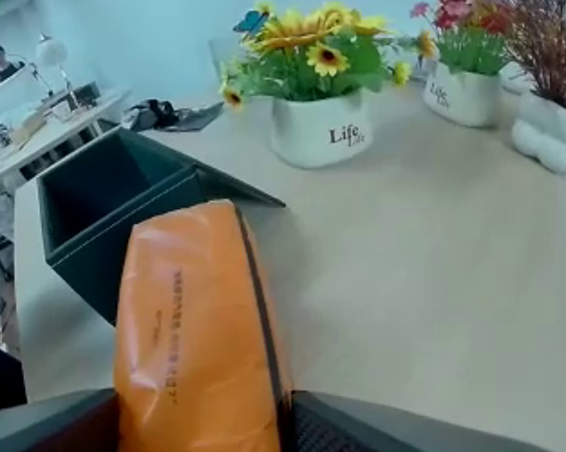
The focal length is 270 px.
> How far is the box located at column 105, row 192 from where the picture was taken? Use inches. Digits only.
11.6
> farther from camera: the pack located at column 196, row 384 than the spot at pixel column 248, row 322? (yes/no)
no
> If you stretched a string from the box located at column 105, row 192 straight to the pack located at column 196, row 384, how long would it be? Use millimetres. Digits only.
314
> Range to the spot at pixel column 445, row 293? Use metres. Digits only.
0.195
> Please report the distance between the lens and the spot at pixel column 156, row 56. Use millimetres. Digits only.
1533
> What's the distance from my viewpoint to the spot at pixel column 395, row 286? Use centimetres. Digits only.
20.5
